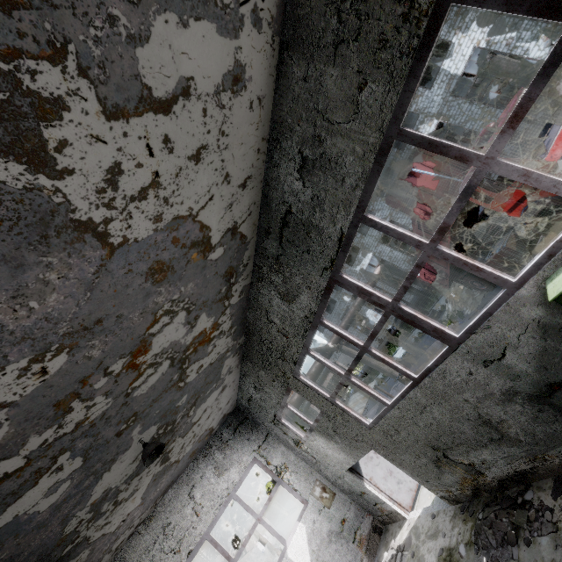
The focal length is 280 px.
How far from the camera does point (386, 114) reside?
3598 mm

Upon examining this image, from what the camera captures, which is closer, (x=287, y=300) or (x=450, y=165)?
(x=287, y=300)

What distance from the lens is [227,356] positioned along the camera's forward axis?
325 inches

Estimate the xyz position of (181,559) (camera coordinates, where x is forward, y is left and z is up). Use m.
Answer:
(8.70, 3.08, -8.63)

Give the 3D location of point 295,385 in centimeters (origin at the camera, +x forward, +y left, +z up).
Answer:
(843, -43, -315)

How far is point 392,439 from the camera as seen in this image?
712 cm

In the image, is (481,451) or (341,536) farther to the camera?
(341,536)

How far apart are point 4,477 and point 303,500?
32.0ft

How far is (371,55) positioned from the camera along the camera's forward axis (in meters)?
3.37

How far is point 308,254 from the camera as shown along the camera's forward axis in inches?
217

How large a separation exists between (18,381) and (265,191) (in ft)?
14.4

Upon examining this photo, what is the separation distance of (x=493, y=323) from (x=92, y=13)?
5.71 metres

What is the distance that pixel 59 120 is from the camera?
2.24 m

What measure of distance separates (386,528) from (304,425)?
148ft

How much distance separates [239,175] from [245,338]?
538 cm

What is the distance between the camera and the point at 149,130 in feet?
9.54

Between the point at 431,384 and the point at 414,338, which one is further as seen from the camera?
the point at 414,338

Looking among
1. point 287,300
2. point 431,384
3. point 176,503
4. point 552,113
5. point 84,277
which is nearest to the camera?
point 84,277

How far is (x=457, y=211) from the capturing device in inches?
148

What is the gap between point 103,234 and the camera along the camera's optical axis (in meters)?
3.04

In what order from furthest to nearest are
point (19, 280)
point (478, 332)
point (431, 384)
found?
point (431, 384)
point (478, 332)
point (19, 280)

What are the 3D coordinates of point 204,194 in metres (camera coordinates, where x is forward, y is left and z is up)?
(4.05, 1.11, 1.25)

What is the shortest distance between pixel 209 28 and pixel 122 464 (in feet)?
25.2
